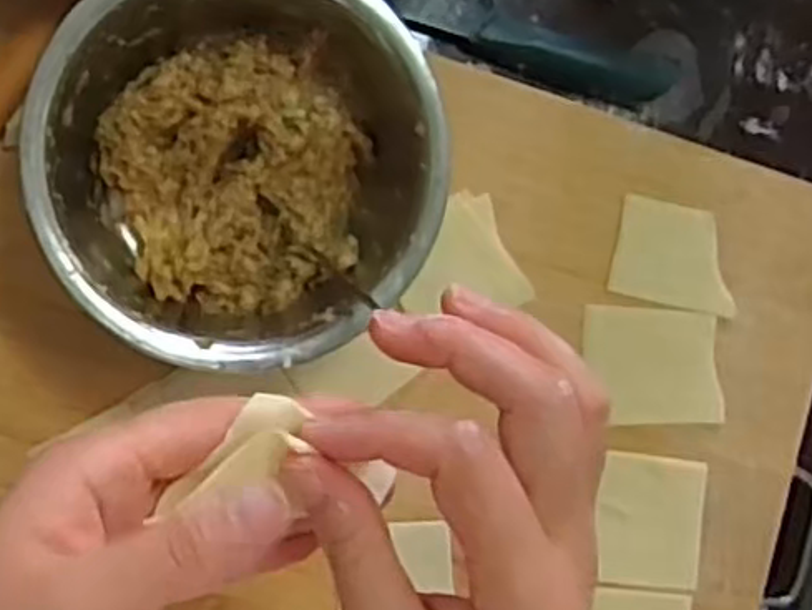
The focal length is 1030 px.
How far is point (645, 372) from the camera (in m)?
0.588
